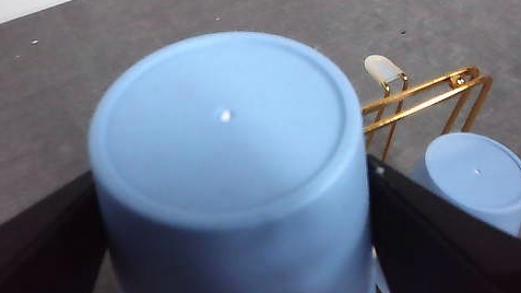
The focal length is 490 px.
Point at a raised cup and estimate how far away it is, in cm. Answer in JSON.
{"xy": [228, 139], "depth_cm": 9.5}
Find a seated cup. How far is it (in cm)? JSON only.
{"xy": [476, 177], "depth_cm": 28.1}
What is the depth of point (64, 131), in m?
0.496
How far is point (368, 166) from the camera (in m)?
0.124
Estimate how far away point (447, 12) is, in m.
0.646
